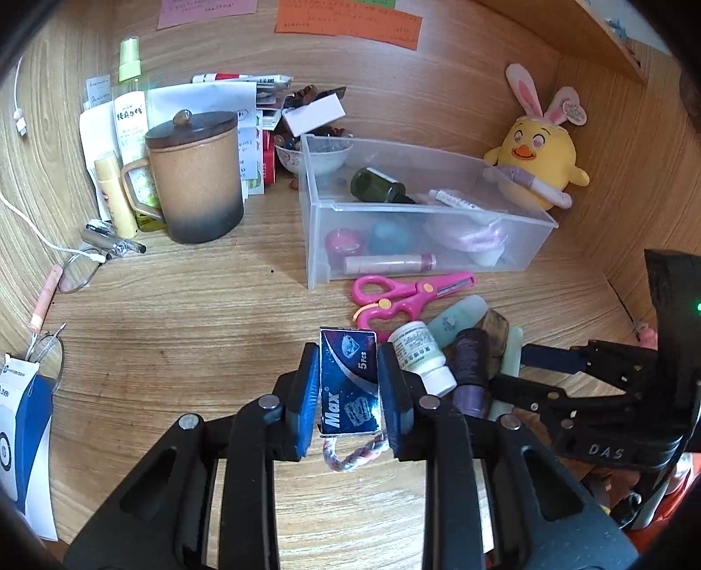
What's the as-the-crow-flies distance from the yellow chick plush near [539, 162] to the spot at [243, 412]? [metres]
0.476 metres.
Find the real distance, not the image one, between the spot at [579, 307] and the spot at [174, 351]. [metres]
0.422 metres.
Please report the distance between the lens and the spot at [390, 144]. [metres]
0.288 metres.
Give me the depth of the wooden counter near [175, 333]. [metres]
0.166 metres.
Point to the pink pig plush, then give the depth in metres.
No pink pig plush visible.
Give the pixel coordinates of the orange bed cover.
No orange bed cover in this image.
